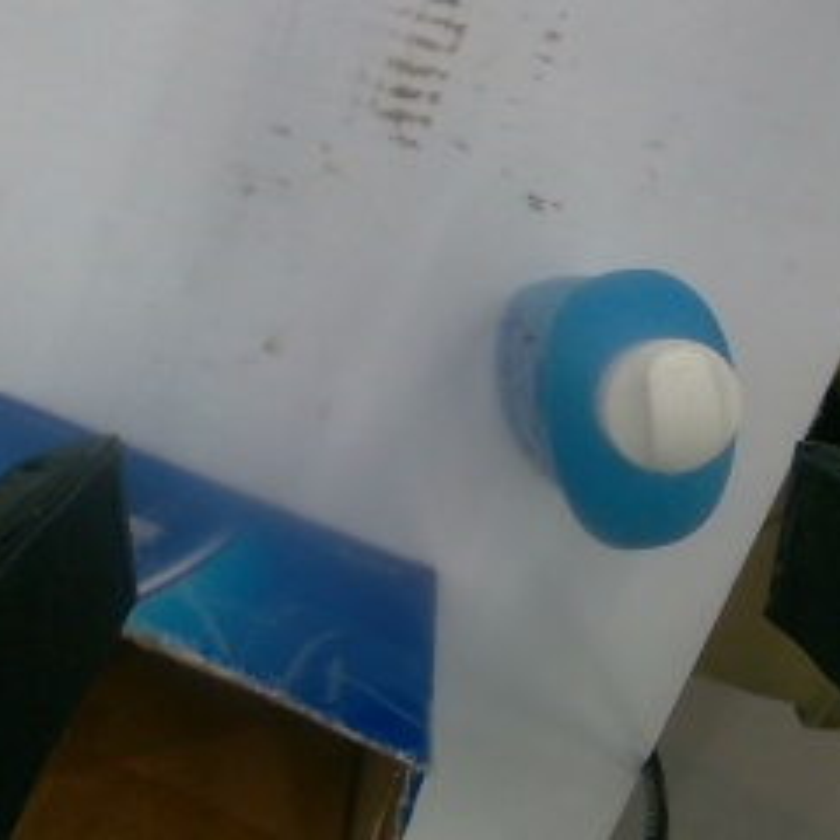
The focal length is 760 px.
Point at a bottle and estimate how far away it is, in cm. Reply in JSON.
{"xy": [624, 407], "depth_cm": 18.3}
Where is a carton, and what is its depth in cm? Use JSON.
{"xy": [211, 593], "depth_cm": 26.6}
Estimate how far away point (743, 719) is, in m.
1.078
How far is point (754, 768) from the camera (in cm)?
108.6
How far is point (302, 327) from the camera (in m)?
0.375
